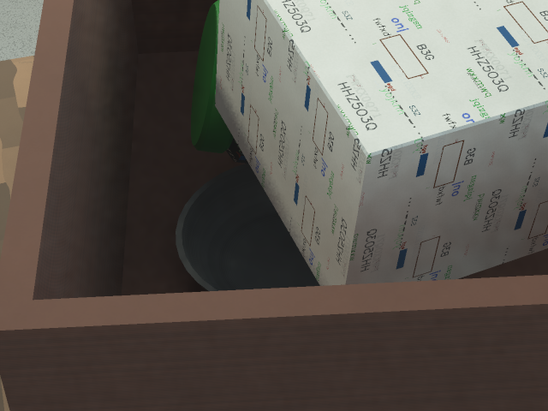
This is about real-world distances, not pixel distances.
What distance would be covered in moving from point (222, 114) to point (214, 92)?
2.0cm

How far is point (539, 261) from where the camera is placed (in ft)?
2.113

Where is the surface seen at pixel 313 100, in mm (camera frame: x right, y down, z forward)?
(14, -37, 464)

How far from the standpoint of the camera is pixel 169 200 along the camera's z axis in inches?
26.99

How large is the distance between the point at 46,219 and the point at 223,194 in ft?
0.748

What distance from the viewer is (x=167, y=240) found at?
66.4 centimetres

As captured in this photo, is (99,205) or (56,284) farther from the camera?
(99,205)

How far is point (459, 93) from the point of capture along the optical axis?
0.456 m

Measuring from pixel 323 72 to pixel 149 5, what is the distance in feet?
1.049

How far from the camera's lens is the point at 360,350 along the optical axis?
40.8 centimetres

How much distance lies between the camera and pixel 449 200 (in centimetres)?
47.5

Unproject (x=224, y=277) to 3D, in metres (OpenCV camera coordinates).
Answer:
(-0.023, 0.034, 0.635)

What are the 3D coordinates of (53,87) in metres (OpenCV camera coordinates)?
(-0.080, -0.043, 0.484)

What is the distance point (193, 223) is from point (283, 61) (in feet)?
0.589

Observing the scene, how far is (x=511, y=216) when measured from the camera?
50.1cm

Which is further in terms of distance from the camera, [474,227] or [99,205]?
[99,205]

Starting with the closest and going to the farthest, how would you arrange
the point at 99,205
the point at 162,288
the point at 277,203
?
1. the point at 277,203
2. the point at 99,205
3. the point at 162,288

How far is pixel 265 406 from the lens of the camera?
42.5cm

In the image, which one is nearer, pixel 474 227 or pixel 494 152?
pixel 494 152

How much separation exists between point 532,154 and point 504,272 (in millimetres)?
172

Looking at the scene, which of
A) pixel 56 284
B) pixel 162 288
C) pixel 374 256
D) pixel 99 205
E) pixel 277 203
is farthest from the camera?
pixel 162 288

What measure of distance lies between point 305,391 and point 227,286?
0.698 ft

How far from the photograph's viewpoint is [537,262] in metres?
0.644
